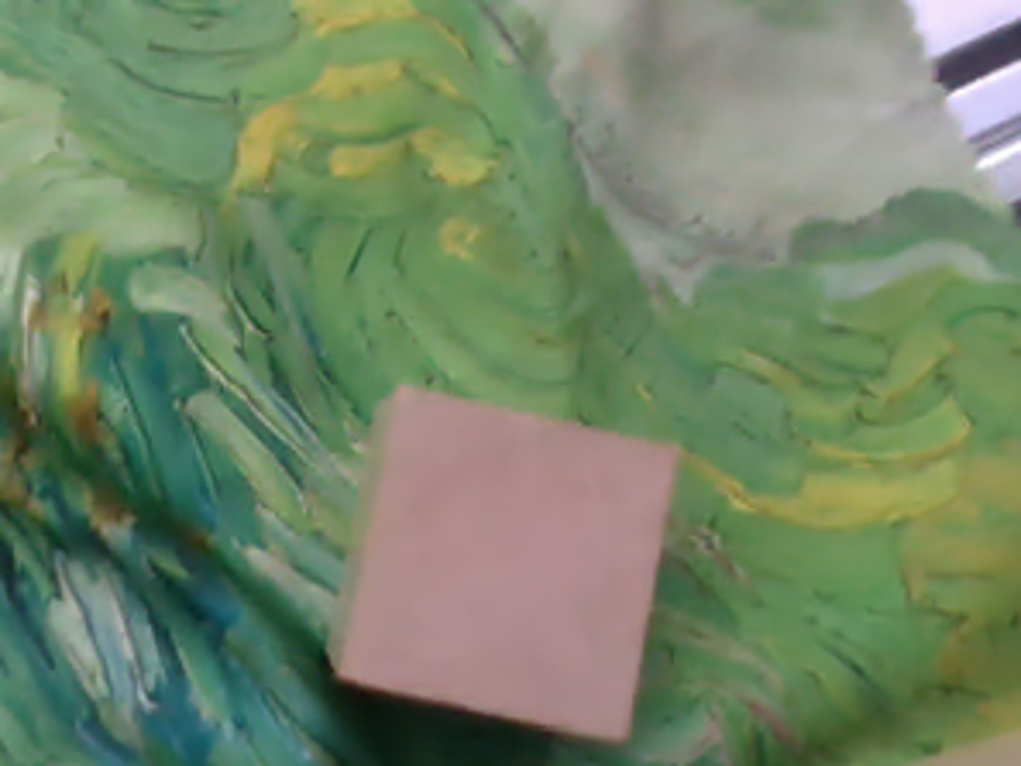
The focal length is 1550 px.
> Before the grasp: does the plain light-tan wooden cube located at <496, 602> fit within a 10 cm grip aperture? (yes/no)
yes
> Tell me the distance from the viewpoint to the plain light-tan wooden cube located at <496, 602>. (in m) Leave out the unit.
0.300
